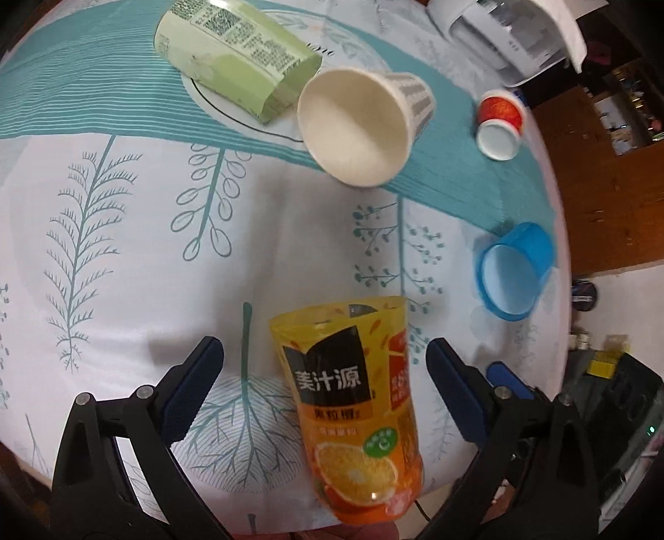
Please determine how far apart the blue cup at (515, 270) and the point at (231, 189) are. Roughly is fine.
230 millimetres
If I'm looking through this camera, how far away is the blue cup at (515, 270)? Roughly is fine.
179 millimetres
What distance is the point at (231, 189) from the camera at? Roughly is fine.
136 millimetres
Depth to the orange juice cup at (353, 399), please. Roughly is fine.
88 millimetres
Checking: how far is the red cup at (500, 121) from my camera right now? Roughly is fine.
203 millimetres
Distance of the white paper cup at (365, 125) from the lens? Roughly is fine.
126 millimetres
